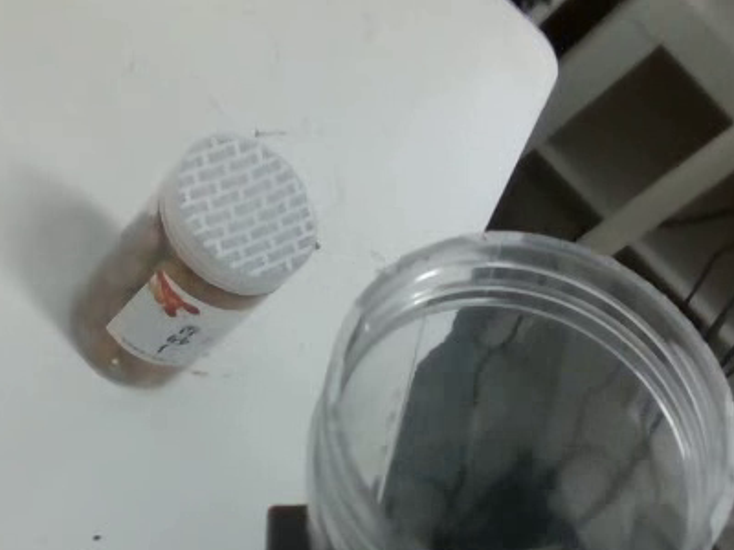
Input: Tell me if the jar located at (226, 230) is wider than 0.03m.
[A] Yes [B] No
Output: [A]
